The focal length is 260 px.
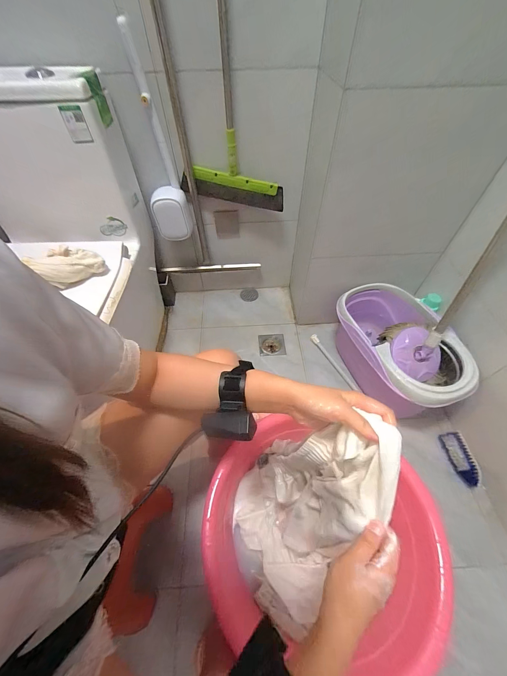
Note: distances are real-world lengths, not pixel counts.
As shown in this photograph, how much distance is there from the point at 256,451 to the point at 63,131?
2.791 ft

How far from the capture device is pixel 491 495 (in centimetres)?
65.1

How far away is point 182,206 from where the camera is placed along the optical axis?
0.765 m

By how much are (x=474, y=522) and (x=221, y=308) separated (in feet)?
3.310

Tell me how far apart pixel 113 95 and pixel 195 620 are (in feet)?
4.087

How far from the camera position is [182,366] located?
359 millimetres

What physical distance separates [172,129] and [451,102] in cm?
63.6

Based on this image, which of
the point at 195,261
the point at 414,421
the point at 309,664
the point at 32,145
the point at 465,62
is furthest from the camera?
the point at 195,261

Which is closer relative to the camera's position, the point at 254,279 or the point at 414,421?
the point at 414,421

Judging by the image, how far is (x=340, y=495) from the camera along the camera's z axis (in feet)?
1.112

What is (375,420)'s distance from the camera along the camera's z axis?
29.0 centimetres

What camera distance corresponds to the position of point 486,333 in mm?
675

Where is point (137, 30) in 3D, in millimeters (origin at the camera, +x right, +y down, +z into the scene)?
(-240, -633, 533)

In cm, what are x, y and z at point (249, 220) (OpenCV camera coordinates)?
(-1.4, -40.6, 89.4)

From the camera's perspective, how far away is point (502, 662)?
510 mm

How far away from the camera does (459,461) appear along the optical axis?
2.357 ft

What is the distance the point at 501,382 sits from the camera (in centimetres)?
63.9

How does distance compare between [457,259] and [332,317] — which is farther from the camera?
[332,317]

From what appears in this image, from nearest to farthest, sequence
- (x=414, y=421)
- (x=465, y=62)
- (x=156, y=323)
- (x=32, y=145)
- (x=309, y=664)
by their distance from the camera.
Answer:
1. (x=309, y=664)
2. (x=465, y=62)
3. (x=32, y=145)
4. (x=414, y=421)
5. (x=156, y=323)

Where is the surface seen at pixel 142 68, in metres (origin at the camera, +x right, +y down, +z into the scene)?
(-0.250, -0.608, 0.583)

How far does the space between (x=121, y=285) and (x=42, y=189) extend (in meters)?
0.348

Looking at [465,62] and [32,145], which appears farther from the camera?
[32,145]

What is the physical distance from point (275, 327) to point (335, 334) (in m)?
0.236
